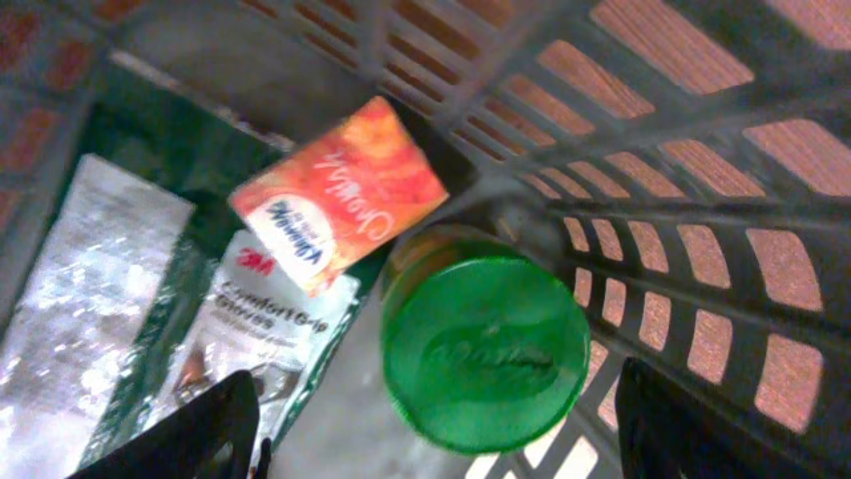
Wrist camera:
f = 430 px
(1) If the green-lidded jar located at (486, 349) is handed over to where the silver pouch located at (80, 306) sits, which way does it travel in the image, left or right?
Options: left | right
Solution: left
(2) A curtain drawn sideways across the camera's view hides the orange packet located at (338, 193) sooner than the green-lidded jar located at (486, 349). Was it drawn from the right or left?
Options: left | right
Solution: left
(3) Which side of centre, right or left, is the only one the silver pouch located at (80, 306) is present in?
Options: right | left
Solution: left
(4) Which way, left or right, is the correct direction to pan the camera to centre the green-and-white packet located at (266, 319)?
Options: right | left
Solution: left
